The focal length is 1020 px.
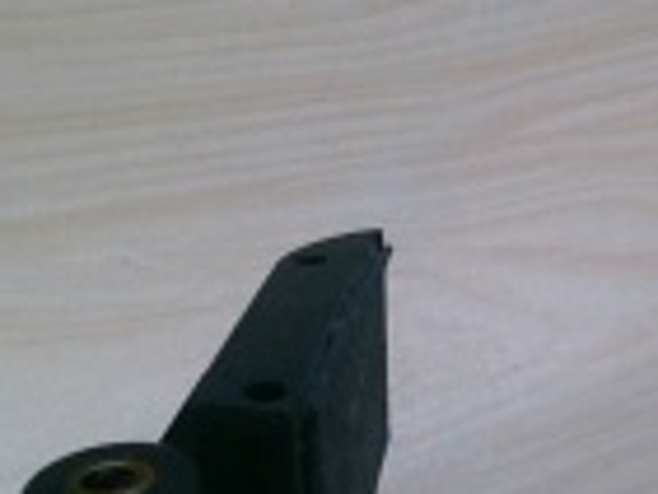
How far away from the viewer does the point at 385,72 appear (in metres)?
0.27

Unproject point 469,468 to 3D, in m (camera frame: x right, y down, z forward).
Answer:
(0.029, 0.046, 0.206)

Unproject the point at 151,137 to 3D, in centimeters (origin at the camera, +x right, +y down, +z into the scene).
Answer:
(-4.0, -2.5, 25.3)

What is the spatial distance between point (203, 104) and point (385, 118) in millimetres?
44

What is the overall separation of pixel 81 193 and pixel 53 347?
4.0 cm

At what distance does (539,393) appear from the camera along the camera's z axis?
0.22 meters

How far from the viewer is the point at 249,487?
0.08 meters

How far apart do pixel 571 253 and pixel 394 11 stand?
0.295ft

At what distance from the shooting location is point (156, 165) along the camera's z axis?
9.75 inches

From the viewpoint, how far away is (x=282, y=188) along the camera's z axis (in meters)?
0.25

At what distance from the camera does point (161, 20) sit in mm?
276

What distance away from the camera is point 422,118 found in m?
0.26

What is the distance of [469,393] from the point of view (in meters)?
0.22

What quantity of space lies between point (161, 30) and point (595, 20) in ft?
0.40

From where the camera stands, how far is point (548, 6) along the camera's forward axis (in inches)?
11.61

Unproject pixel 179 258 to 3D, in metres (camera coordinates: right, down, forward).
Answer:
(-0.031, 0.003, 0.232)

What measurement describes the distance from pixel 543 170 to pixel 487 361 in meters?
0.06
